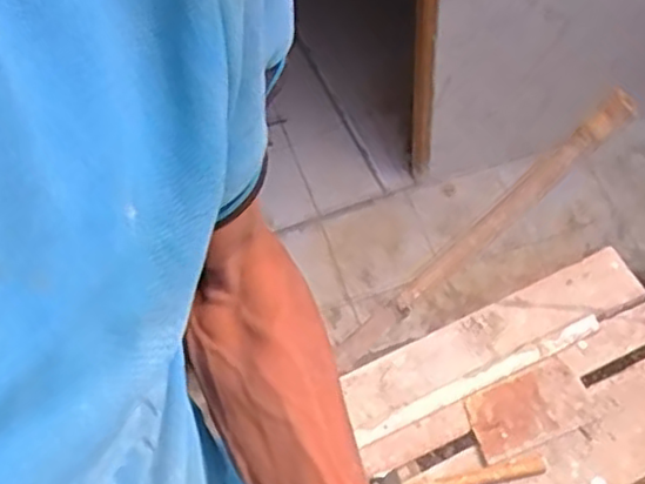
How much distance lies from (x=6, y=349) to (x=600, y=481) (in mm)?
1313

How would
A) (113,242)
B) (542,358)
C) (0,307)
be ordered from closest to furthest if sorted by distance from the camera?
(0,307) → (113,242) → (542,358)

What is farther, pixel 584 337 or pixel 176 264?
pixel 584 337

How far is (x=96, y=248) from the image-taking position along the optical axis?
0.783 feet

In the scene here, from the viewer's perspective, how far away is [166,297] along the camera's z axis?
278mm

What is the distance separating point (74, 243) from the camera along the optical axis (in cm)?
22.8

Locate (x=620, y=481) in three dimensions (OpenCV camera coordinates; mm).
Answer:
(505, 405, 1352)

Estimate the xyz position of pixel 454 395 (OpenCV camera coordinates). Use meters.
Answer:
(0.237, 0.276, 1.438)

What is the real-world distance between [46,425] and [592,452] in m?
1.283

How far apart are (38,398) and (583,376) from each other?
136.2 centimetres

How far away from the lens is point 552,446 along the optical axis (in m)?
1.376

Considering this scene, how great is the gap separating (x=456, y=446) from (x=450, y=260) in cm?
34.0

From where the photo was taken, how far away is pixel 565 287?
4.913 ft

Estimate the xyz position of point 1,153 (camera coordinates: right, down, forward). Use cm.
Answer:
(-7.9, -2.2, 19.7)

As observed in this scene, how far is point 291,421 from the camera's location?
39.7 cm

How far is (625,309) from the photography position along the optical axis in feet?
4.903

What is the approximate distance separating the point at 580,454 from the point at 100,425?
1.251 metres

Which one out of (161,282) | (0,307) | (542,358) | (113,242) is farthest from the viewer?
(542,358)

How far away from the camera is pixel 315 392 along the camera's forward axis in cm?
40.6

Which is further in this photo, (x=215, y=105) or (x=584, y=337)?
(x=584, y=337)

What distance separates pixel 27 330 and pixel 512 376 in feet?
4.302

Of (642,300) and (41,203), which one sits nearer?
(41,203)

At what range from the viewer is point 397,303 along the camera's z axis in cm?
138.7
